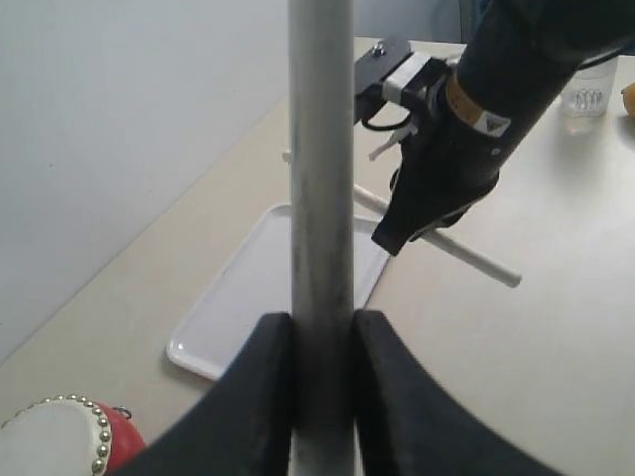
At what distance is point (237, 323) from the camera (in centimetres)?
62.1

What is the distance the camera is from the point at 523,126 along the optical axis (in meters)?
0.314

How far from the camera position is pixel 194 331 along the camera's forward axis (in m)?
0.628

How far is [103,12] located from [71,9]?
41 millimetres

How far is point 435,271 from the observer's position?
610 millimetres

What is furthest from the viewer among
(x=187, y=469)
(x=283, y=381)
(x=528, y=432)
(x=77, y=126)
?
(x=77, y=126)

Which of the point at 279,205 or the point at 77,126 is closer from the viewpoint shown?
the point at 77,126

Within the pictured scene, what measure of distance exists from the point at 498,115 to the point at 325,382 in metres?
0.247

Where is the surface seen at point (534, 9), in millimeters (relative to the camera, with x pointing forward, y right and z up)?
(249, 102, 107)

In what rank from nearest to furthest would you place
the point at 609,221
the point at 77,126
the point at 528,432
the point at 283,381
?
the point at 283,381, the point at 528,432, the point at 609,221, the point at 77,126

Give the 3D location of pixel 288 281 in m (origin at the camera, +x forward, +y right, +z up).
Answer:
(0.647, -0.035, -0.052)

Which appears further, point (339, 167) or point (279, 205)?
point (279, 205)

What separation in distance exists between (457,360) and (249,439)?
0.489 m

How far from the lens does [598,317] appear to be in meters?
0.528

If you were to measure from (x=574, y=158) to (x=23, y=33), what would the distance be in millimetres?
661

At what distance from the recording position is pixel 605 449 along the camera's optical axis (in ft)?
1.471

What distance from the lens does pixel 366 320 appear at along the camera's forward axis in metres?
0.111

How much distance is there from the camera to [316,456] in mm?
108

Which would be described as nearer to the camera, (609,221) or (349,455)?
(349,455)

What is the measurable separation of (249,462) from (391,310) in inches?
20.91

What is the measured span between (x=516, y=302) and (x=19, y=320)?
0.579m

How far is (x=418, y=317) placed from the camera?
0.573m

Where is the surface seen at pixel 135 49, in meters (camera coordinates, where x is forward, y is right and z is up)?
(0.682, -0.234, 0.241)
